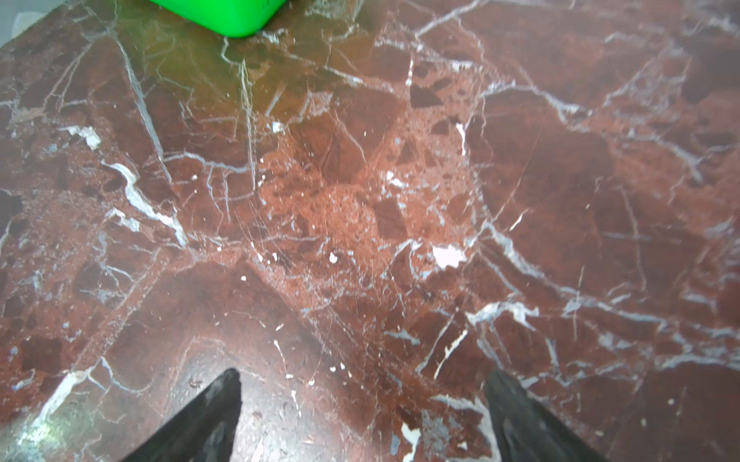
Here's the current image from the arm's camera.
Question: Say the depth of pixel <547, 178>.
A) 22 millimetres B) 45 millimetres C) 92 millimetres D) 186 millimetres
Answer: D)

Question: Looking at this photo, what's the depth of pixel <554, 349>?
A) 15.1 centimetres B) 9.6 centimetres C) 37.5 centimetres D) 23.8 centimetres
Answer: A)

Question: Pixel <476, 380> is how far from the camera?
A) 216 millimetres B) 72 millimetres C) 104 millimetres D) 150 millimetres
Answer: D)

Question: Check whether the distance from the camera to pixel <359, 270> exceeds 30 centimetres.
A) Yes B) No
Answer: B)

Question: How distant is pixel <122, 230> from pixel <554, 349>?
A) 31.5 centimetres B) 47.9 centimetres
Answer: A)

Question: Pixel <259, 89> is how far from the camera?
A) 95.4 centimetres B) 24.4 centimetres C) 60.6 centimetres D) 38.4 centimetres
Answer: B)

